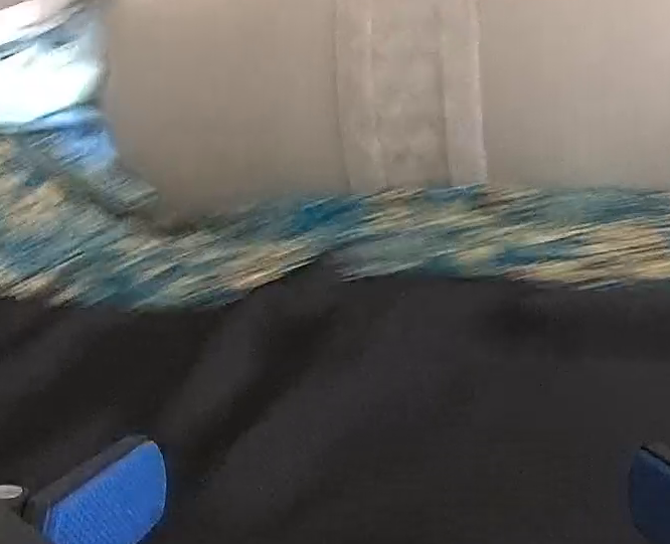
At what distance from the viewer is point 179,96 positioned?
663 mm

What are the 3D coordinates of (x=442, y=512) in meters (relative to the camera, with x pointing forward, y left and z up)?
(0.187, -0.027, -0.063)

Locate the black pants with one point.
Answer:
(509,408)

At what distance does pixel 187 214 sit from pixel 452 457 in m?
0.509

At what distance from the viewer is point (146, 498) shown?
119 millimetres

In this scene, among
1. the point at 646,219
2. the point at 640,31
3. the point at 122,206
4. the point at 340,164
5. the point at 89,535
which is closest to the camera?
the point at 89,535

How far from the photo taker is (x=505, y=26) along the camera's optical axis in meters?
0.522

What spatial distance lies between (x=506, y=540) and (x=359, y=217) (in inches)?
15.82

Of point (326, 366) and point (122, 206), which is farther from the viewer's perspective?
point (122, 206)

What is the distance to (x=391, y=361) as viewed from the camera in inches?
10.12

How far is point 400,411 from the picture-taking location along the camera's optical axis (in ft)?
0.756

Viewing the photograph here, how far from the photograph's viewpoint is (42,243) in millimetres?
604

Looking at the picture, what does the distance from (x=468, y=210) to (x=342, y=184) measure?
0.113 meters

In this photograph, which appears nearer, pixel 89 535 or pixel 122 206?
pixel 89 535

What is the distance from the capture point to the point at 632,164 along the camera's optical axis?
1.643ft

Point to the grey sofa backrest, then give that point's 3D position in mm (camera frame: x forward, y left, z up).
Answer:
(610, 46), at (496, -195, 162)

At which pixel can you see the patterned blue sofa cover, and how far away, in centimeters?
[610, 237], 38.8 centimeters

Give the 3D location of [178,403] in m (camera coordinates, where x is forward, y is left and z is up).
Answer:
(0.266, 0.057, -0.048)

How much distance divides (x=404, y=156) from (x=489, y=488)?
402 mm

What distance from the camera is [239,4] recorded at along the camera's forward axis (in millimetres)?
636
